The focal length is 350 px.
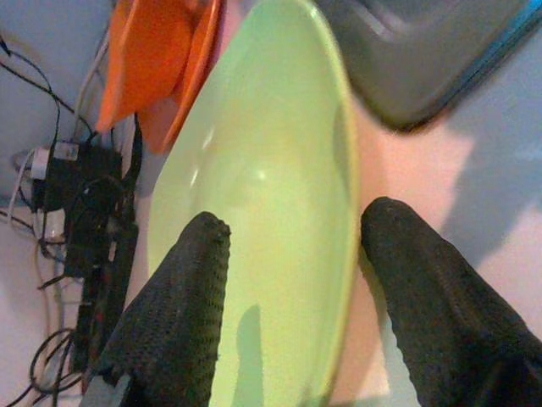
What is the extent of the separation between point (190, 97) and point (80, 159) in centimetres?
35.8

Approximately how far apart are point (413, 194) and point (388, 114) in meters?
0.030

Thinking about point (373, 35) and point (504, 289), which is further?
point (373, 35)

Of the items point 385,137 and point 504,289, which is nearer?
point 504,289

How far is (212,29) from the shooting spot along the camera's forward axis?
0.270 meters

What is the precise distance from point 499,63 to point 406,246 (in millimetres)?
57

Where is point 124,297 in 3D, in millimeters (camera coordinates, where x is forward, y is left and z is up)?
(445, 195, -119)

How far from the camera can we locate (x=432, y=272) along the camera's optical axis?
6.9 cm

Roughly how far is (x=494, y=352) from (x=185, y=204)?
227 mm

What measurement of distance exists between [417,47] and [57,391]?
2.121ft

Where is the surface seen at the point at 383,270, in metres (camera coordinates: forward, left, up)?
(0.090, -0.029, -0.017)

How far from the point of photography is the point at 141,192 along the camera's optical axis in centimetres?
44.3

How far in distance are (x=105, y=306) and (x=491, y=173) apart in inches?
18.26

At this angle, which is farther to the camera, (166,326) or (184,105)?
(184,105)

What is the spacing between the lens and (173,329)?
6.1 centimetres

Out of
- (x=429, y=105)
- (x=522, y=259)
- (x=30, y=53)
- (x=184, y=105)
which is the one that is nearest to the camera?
(x=522, y=259)

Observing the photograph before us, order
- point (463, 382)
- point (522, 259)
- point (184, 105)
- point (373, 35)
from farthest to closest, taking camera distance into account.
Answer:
point (184, 105) → point (373, 35) → point (522, 259) → point (463, 382)

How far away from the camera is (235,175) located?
0.653 ft

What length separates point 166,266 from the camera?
76mm

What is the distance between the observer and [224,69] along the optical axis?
0.669 ft

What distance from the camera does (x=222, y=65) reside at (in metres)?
0.206

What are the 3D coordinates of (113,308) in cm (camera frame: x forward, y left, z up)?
(44.2, 20.8, -13.3)

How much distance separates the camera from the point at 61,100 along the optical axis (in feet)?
1.752
